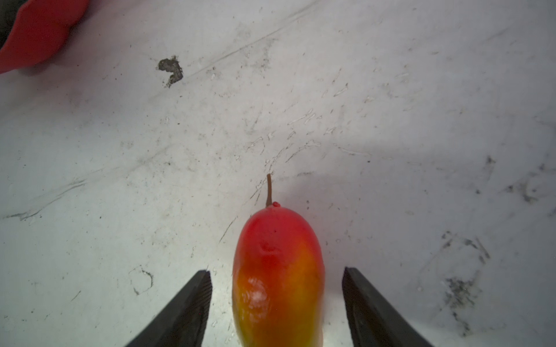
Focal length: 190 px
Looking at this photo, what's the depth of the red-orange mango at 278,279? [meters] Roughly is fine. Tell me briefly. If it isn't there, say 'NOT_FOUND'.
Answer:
Close to 0.08 m.
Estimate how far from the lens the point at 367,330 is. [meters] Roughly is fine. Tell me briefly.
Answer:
Roughly 0.07 m from the viewpoint.
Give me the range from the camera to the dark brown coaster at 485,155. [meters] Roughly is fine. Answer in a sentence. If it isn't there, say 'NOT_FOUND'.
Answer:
NOT_FOUND
